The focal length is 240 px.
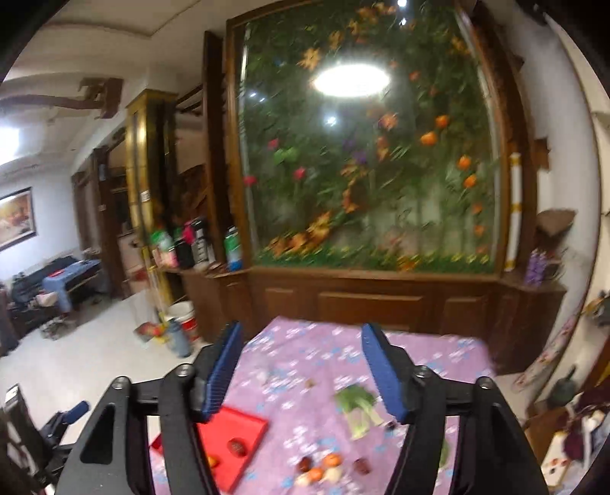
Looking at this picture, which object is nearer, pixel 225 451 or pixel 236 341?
pixel 236 341

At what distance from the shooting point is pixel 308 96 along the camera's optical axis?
1.240m

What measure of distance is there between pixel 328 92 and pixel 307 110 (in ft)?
0.624

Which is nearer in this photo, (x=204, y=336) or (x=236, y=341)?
(x=236, y=341)

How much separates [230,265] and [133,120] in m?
1.931

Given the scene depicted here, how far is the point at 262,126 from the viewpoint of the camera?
1.419m

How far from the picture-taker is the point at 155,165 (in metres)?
1.826

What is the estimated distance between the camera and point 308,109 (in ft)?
4.190

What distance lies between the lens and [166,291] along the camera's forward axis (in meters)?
2.110

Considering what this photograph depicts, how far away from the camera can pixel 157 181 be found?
1885 mm

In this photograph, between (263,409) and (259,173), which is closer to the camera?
(263,409)

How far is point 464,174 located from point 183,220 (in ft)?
7.989

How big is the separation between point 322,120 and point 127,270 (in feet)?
14.177

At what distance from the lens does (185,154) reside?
3706 mm

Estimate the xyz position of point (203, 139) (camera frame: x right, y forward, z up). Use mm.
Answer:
(-759, 1516, 950)

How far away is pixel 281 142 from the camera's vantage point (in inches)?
55.58

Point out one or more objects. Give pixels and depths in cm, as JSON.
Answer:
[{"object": "tray", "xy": [244, 423], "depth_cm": 49.9}, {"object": "green leafy vegetable", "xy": [356, 403], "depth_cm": 53.6}]

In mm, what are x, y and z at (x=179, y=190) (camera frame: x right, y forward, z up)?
(-1275, 2125, 754)
